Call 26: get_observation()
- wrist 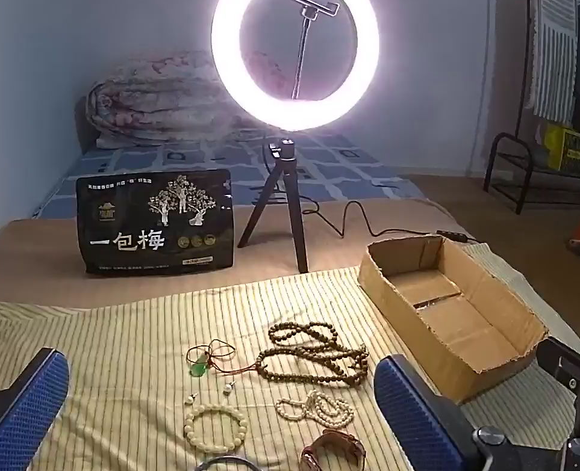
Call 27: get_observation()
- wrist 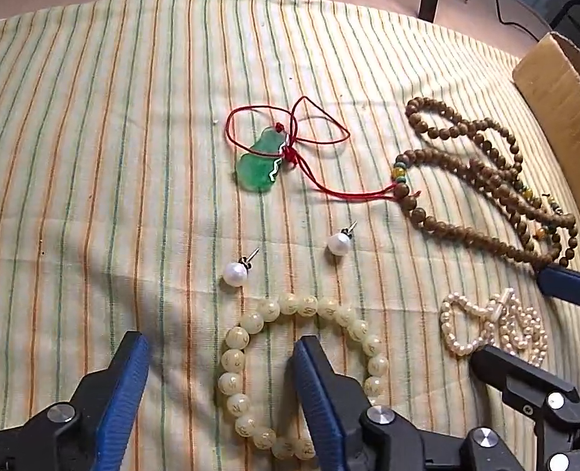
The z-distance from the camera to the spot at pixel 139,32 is 164 mm.
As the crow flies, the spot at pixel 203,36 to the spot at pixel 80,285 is 143 mm.
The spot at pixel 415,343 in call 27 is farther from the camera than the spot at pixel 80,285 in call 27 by 30 mm.
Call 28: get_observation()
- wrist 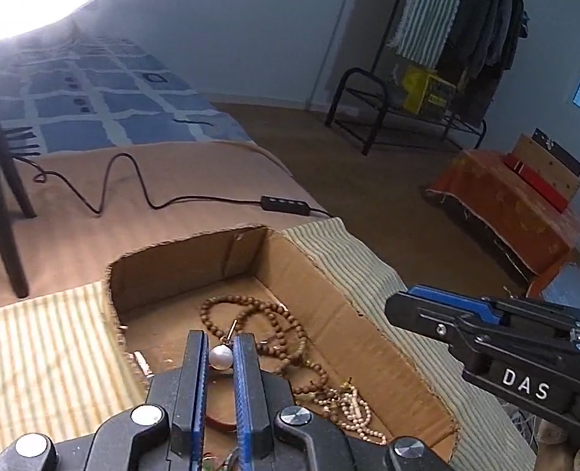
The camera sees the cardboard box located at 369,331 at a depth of 295 mm.
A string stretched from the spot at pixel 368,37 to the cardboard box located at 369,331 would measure 2210 mm.
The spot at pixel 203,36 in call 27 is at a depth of 175 mm.
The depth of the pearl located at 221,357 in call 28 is 121 mm.
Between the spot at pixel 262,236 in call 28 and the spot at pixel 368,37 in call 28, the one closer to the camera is the spot at pixel 262,236 in call 28.
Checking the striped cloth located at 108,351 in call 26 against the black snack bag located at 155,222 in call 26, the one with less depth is the striped cloth.
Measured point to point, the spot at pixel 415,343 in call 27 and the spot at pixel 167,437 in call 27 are 99 mm apart.
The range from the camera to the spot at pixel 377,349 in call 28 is 291 mm.
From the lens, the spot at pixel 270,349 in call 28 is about 303 mm away.
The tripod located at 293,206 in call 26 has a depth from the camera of 570 mm.
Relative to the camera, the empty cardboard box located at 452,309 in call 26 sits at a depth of 509 mm.
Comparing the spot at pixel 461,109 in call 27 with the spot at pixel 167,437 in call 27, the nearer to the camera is the spot at pixel 167,437 in call 27.
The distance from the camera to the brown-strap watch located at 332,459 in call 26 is 302 mm.
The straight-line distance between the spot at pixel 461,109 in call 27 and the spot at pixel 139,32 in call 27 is 201 mm.
